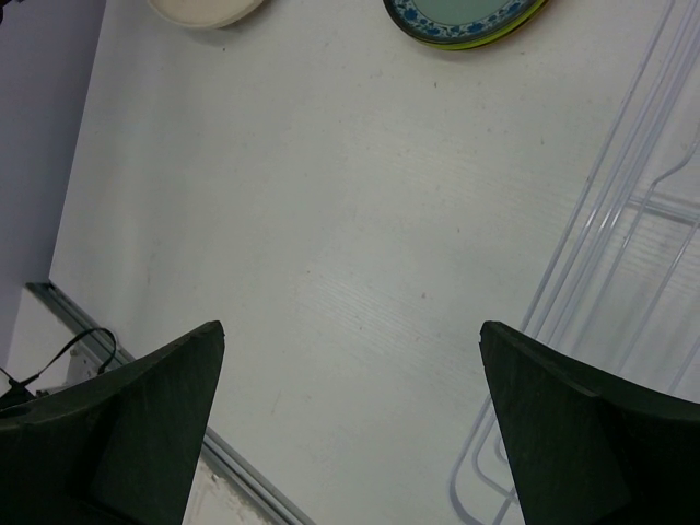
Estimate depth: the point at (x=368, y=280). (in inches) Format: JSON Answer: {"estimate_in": 16.1}
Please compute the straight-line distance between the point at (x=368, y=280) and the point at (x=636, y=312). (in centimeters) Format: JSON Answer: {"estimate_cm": 21.5}
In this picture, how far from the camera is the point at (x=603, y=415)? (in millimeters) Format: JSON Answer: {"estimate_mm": 76}
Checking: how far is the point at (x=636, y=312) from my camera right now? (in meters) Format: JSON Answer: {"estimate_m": 0.297}
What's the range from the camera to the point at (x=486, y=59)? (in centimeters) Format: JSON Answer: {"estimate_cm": 35.1}
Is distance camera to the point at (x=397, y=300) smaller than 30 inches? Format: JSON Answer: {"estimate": true}
